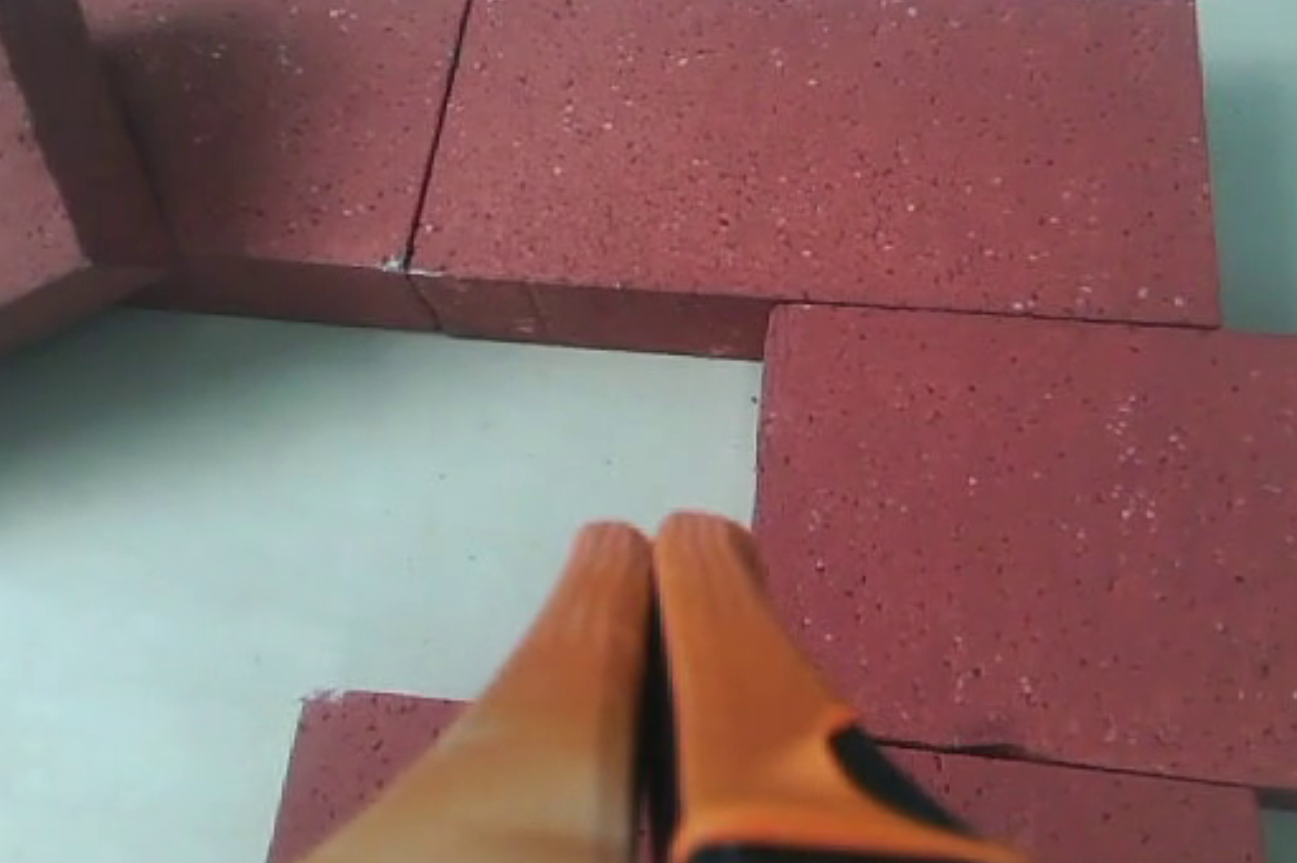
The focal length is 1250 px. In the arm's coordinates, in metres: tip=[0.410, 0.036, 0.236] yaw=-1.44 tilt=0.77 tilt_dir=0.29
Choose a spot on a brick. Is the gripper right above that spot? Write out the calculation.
Brick: pixel (3, 204)
Spot straight below the gripper: (771, 736)
Gap right in the picture ≈ -0.204 m
Gap up in the picture ≈ 0.136 m
Picture right, in the arm's axes = (cos(yaw), sin(yaw)) = (cos(-1.44), sin(-1.44)) = (0.130, -0.991)
Picture up, in the arm's axes = (-sin(yaw), cos(yaw)) = (0.991, 0.130)
Move = gap right × picture right + gap up × picture up = -0.204 × (0.130, -0.991) + 0.136 × (0.991, 0.130) = (0.108, 0.220) m
New position = tip + move = (0.410, 0.036) + (0.108, 0.220) = (0.518, 0.256) m
Length of the move = √(0.108² + 0.220²) = 0.245 m
Lined up (within 0.02 m)? 0.245 ≥ 0.02, so no
